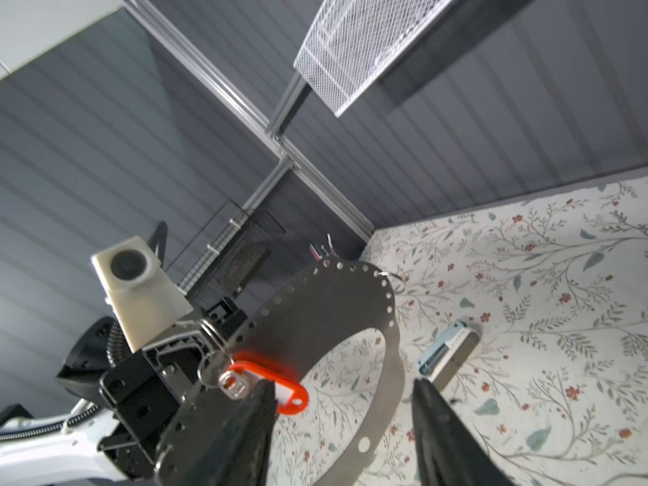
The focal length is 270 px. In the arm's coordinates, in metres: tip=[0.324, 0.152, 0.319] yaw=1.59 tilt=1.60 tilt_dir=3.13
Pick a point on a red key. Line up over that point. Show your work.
Red key: pixel (293, 395)
Where the gripper would land: below the picture
Error right in the picture ≈ -0.052 m
Error up in the picture ≈ 0.036 m
Picture right, in the arm's axes = (cos(yaw), sin(yaw)) = (cos(1.59), sin(1.59)) = (-0.019, 1.000)
Picture up, in the arm's axes = (-sin(yaw), cos(yaw)) = (-1.000, -0.019)
Move = error right × picture right + error up × picture up = -0.052 × (-0.019, 1.000) + 0.036 × (-1.000, -0.019) = (-0.035, -0.053) m
Target = tip + move = (0.324, 0.152) + (-0.035, -0.053) = (0.289, 0.099) m
Distance to move = √((-0.035)² + (-0.053)²) = 0.064 m
Lined up before the move (within 0.02 m)? 0.064 ≥ 0.02, so no
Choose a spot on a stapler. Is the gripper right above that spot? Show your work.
Stapler: pixel (449, 349)
Where the gripper would land: below the picture
Error right in the picture ≈ -0.039 m
Error up in the picture ≈ 0.241 m
Picture right, in the arm's axes = (cos(yaw), sin(yaw)) = (cos(1.59), sin(1.59)) = (-0.019, 1.000)
Picture up, in the arm's axes = (-sin(yaw), cos(yaw)) = (-1.000, -0.019)
Move = error right × picture right + error up × picture up = -0.039 × (-0.019, 1.000) + 0.241 × (-1.000, -0.019) = (-0.240, -0.044) m
Target = tip + move = (0.324, 0.152) + (-0.240, -0.044) = (0.084, 0.108) m
Distance to move = √((-0.240)² + (-0.044)²) = 0.244 m
Lined up (within 0.02 m)? 0.244 ≥ 0.02, so no
